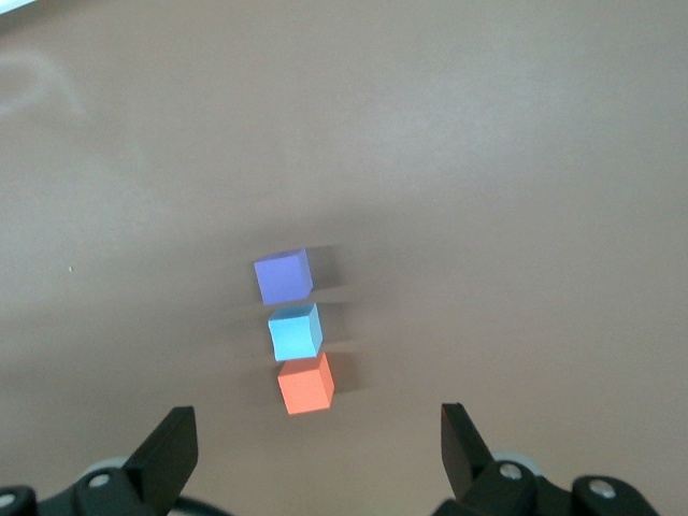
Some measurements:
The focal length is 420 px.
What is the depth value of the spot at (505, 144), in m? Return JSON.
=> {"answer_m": 0.553}
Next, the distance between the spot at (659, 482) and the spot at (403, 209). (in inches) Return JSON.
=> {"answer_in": 22.9}
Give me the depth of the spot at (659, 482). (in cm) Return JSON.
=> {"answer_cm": 63.9}
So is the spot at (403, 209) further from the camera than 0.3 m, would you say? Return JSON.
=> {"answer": true}
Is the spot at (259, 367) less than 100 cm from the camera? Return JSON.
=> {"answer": true}
